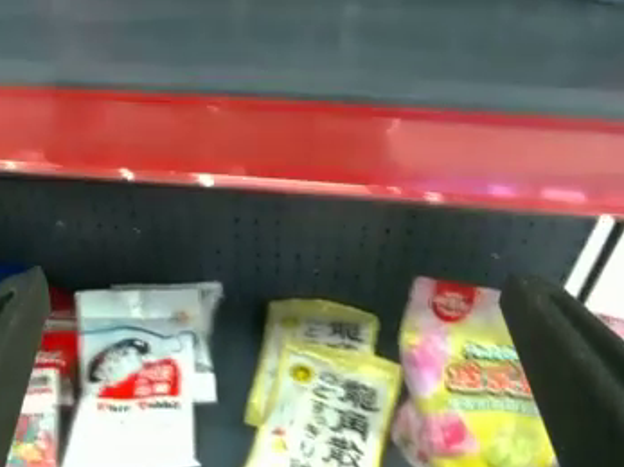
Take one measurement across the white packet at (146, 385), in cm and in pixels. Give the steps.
Physical size: about 11.6 cm
Opposite edges: (80, 385), (188, 386)
Size in the image = sqrt((188 - 80)^2 + (386 - 385)^2) = 108 px
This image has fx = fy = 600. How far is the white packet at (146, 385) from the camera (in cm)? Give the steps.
Depth = focal length * physical size / size in the image = 600 * 11.6 / 108 = 64.4 cm
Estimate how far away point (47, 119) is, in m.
0.280
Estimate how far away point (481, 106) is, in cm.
25.7
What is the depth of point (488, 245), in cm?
68.2
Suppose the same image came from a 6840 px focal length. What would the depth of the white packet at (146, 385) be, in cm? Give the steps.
Depth = focal length * physical size / size in the image = 6840 * 11.6 / 108 = 734.7 cm
